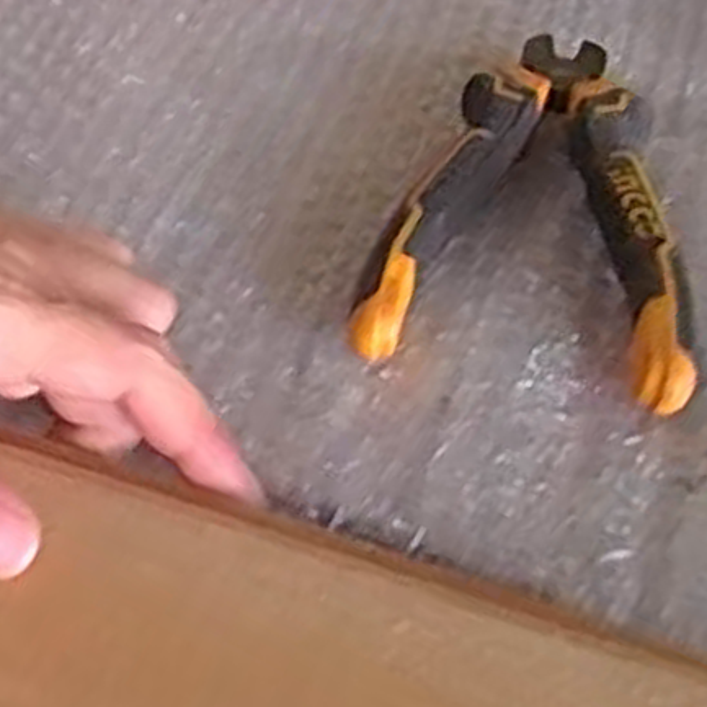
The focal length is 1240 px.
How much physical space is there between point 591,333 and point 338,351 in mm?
69

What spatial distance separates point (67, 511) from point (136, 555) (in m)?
0.020

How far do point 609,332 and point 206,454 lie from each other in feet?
0.392

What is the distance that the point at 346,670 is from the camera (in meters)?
0.261

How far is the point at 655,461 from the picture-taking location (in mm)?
313

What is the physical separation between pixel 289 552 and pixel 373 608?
0.075 ft

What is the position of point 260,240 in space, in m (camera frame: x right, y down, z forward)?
(-0.027, -0.033, 0.359)

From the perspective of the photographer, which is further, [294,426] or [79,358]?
[294,426]

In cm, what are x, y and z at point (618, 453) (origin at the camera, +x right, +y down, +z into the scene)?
(6.5, 2.5, 31.3)

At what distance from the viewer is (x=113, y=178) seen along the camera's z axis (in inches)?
14.51

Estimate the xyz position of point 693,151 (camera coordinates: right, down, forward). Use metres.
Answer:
(0.105, -0.063, 0.387)

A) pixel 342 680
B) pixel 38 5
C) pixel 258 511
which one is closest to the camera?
pixel 342 680

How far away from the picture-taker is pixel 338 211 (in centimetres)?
36.6

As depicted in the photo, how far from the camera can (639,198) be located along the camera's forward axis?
0.351 m

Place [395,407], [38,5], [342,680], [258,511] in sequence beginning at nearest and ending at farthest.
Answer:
[342,680]
[258,511]
[395,407]
[38,5]

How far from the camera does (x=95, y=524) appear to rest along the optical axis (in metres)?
0.281

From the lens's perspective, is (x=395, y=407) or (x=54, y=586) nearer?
(x=54, y=586)

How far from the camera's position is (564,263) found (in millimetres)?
357

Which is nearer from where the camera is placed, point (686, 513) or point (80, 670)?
point (80, 670)

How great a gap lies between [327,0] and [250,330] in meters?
0.157

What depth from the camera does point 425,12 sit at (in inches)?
17.04

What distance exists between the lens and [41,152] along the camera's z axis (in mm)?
376

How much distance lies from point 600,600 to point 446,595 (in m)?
0.037
